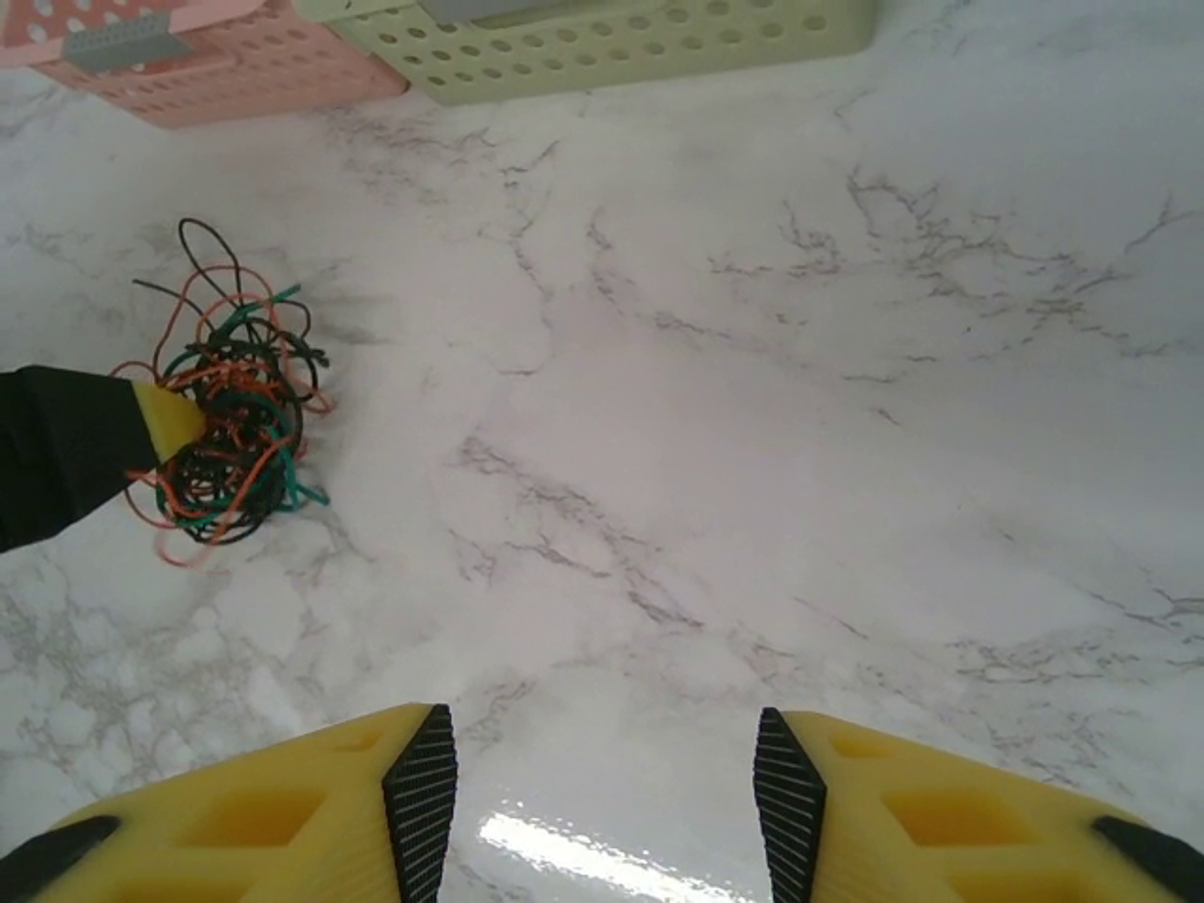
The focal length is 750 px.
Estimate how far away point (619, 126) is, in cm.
30.4
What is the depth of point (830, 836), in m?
0.066
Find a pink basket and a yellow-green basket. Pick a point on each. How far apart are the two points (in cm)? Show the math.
Pink basket: at (198, 61), depth ≈ 34.0 cm
Yellow-green basket: at (578, 46), depth ≈ 28.0 cm
Difference in the image plane ≈ 18.0 cm
Depth difference = 34.0 - 28.0 = 6.0 cm
Total distance = sqrt(difference in the image plane^2 + depth difference^2) = sqrt(18.0^2 + 6.0^2) = 19.0 cm
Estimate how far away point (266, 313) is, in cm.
37.1
